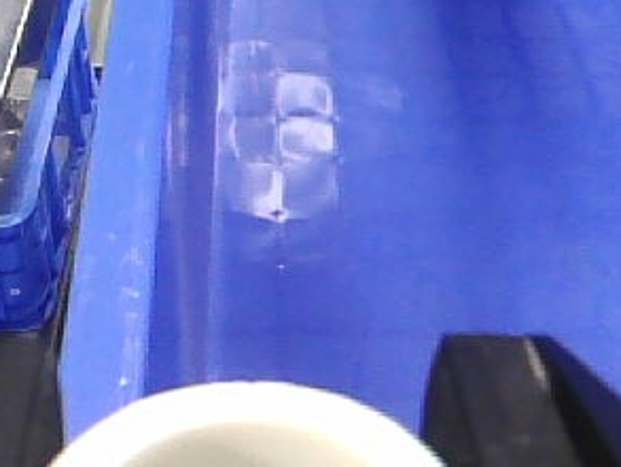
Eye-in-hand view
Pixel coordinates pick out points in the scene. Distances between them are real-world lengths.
- Estimate the distance that separates point (166,68) and point (480,88). A rough figure will do.
- roughly 0.28 m
- Estimate the distance that separates point (22,448) and point (556,461). A rough figure will do.
- roughly 0.05 m
- Estimate the distance that separates point (346,315) and point (588,321). A rough figure will do.
- roughly 0.09 m
- Guess how far point (346,315) is from the lens. A rough figure will do.
- roughly 0.42 m
